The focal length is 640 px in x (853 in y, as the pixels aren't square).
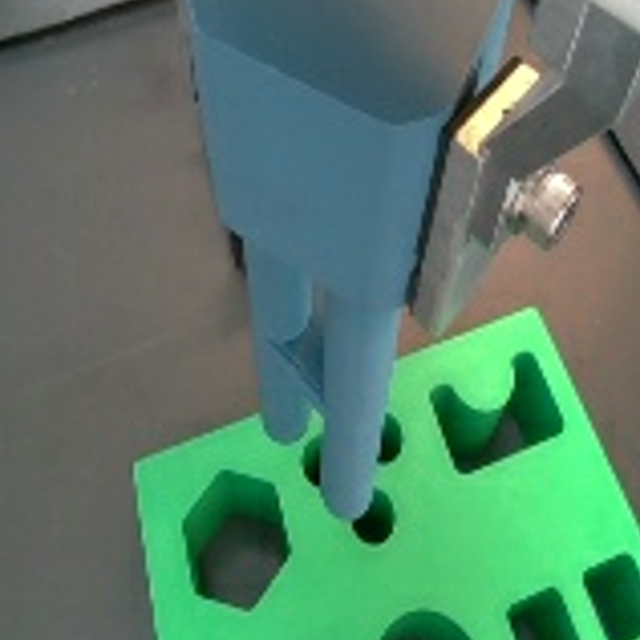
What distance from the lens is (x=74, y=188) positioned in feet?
1.491

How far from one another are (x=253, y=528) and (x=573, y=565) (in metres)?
0.164

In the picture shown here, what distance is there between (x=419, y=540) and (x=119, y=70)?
14.49 inches

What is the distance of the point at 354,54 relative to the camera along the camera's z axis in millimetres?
122

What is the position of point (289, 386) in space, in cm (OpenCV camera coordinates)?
(-1.0, 1.6, 20.9)

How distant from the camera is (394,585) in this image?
30.1 centimetres

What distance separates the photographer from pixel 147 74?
0.502m

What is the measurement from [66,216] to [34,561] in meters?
0.185

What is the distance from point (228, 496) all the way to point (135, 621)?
0.234 feet

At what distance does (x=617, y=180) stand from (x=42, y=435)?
1.352ft

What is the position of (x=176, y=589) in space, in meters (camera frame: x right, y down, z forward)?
(-0.068, 0.095, 0.298)

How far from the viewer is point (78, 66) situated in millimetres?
505

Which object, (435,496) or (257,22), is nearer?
(257,22)

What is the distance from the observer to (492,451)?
379 mm

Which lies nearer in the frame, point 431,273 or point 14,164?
point 431,273

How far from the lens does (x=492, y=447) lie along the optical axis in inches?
14.97

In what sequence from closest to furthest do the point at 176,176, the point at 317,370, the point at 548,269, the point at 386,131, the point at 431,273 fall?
the point at 386,131
the point at 431,273
the point at 317,370
the point at 548,269
the point at 176,176

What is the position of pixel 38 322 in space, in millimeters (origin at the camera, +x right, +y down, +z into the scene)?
(-187, 1, 409)

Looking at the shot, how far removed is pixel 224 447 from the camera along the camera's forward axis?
1.070ft

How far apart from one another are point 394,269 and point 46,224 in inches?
14.61

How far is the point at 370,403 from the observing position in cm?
18.2

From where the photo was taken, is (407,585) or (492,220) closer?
(492,220)

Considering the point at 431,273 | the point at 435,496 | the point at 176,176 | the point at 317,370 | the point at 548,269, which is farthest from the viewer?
the point at 176,176
